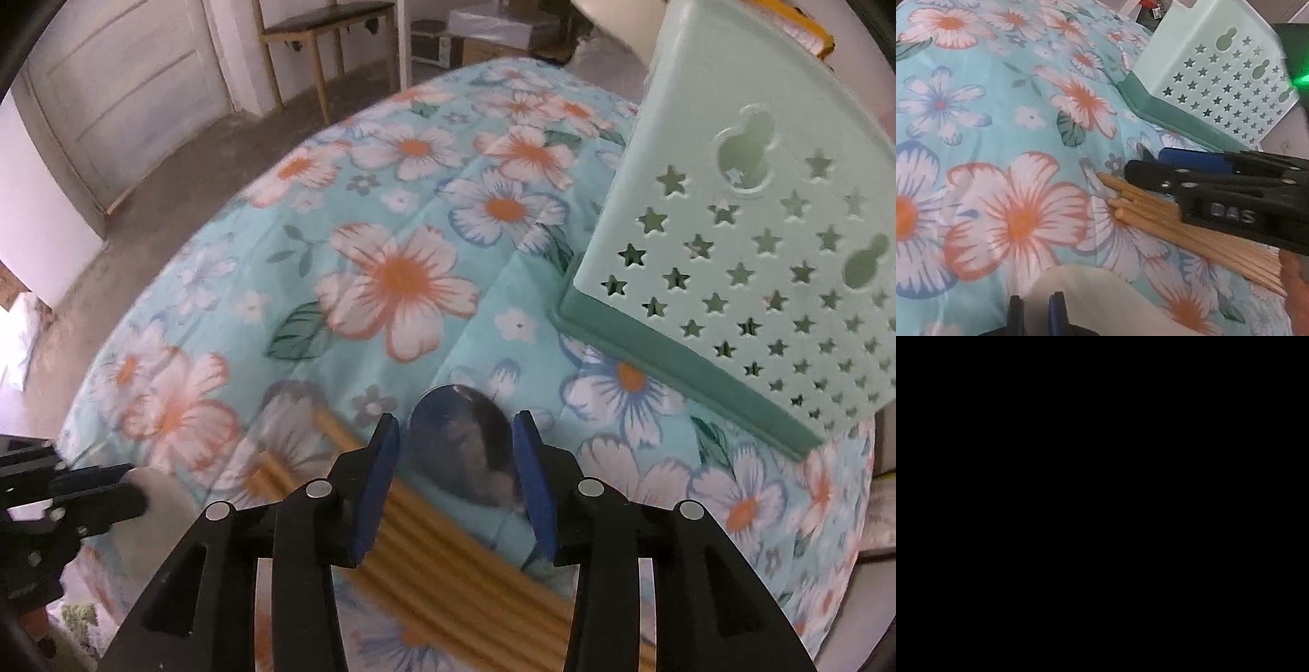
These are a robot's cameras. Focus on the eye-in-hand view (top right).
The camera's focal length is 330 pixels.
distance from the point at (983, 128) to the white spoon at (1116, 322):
11 centimeters.
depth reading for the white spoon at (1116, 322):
13 centimeters.
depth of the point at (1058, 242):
14 centimeters.
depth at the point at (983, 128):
15 centimeters.
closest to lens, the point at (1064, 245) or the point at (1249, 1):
The point at (1064, 245).
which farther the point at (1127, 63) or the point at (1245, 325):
The point at (1127, 63).
